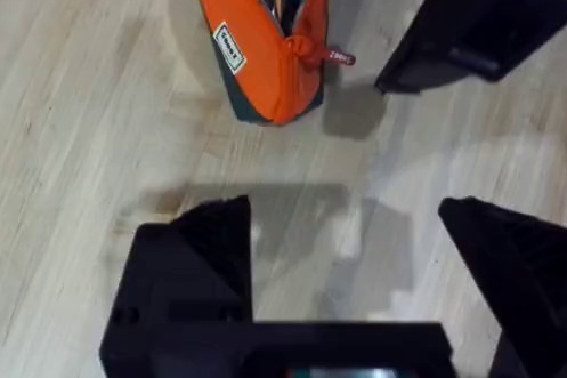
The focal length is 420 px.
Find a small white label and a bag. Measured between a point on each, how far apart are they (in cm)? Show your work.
Small white label: at (234, 56), depth: about 32.2 cm
Bag: at (269, 62), depth: about 29.2 cm
Gap in the image plane: about 2.9 cm
Depth gap = 32.2 - 29.2 = 3.0 cm
Total distance = sqrt(gap in the image plane^2 + depth gap^2) = sqrt(2.9^2 + 3.0^2) = 4.2 cm
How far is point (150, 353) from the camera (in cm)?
9.0
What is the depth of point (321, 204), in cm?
35.5
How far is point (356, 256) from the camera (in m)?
0.350
